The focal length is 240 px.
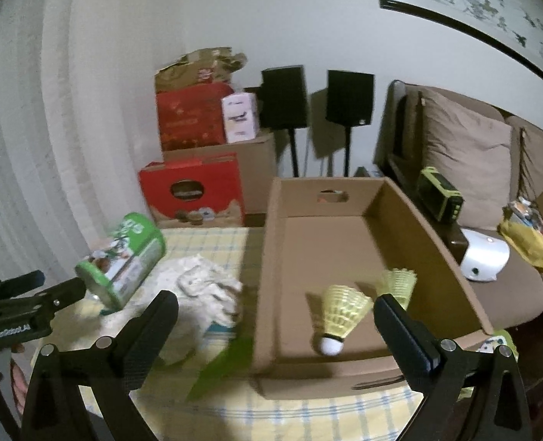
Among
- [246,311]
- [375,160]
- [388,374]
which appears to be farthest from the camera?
[375,160]

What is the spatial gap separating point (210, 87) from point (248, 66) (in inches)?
14.94

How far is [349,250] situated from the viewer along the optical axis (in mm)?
391

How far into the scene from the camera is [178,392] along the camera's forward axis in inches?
7.99

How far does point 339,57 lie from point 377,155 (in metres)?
0.505

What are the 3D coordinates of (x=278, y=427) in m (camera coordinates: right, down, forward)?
(0.005, 0.208, 0.170)

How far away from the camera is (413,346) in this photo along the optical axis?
0.063m

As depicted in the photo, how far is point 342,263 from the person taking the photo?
0.366 meters

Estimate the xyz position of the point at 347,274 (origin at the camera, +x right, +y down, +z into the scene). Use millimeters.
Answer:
(117, 83, 346)

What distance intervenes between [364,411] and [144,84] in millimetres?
894

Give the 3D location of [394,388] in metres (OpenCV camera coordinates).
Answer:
(0.136, 0.188, 0.188)

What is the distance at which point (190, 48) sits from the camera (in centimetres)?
81.8

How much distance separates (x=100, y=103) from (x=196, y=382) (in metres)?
0.608

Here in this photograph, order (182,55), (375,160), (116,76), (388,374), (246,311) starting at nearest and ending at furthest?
(388,374)
(246,311)
(116,76)
(182,55)
(375,160)

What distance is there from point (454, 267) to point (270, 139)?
2.194ft

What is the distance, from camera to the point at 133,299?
0.317 m

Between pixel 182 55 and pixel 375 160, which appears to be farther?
pixel 375 160

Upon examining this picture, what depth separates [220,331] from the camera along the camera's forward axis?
0.278 metres

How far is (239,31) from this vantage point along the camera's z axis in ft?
2.583

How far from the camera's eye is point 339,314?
0.812ft

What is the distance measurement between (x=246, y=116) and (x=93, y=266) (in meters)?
0.620

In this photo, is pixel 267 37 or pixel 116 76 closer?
pixel 116 76

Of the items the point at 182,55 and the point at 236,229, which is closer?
the point at 236,229
